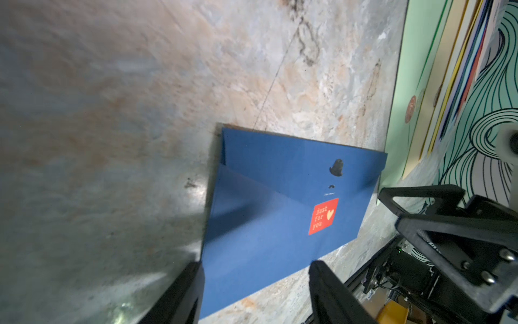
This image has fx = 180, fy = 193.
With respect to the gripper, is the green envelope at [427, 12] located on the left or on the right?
Right.
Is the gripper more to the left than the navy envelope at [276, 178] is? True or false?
True.
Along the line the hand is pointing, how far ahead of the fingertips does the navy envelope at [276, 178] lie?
Roughly 3.5 cm.
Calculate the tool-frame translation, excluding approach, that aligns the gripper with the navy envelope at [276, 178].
1.3 cm right; 3.0 cm up.
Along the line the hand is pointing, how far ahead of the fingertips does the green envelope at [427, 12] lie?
Roughly 14.5 cm.
